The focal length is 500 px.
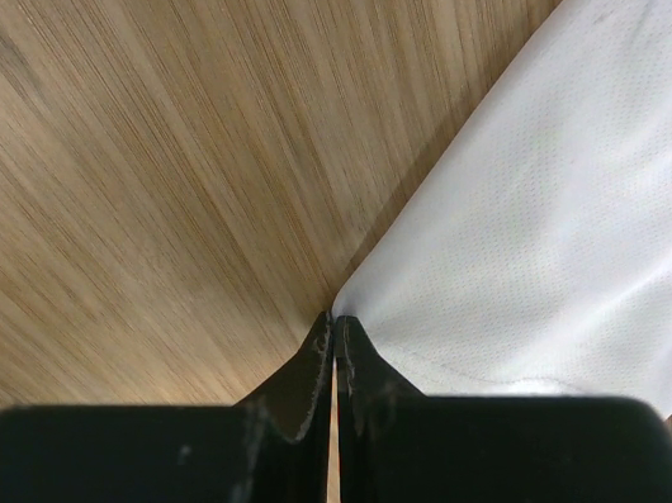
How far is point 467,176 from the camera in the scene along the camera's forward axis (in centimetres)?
12.9

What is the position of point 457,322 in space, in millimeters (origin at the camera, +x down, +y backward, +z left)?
(22, -153, -38)

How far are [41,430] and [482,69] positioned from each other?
0.374ft

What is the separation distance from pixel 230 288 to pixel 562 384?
0.12m

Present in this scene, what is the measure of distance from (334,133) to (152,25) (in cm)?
4.4

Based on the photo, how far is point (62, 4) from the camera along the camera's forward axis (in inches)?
3.69

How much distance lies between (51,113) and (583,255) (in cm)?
14.4

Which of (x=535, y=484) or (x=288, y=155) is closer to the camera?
(x=535, y=484)

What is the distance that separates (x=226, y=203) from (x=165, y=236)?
18mm

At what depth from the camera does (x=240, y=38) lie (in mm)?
103

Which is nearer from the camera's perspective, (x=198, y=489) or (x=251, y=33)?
(x=198, y=489)

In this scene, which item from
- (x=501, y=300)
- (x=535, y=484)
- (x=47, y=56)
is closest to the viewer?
(x=535, y=484)

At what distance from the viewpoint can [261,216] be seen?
0.13 metres

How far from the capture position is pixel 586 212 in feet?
0.46

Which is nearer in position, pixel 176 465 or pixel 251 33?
pixel 176 465

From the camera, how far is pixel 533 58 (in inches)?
4.57

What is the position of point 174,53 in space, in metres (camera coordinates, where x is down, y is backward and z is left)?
(-0.040, -0.102, 0.033)

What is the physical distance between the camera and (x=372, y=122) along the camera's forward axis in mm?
119

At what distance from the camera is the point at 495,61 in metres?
0.12

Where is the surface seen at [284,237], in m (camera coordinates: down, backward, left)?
(-0.004, -0.131, 0.013)

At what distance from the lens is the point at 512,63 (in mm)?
117

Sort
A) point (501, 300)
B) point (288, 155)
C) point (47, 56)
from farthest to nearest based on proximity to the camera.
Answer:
point (501, 300) → point (288, 155) → point (47, 56)

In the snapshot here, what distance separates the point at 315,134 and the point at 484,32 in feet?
0.15
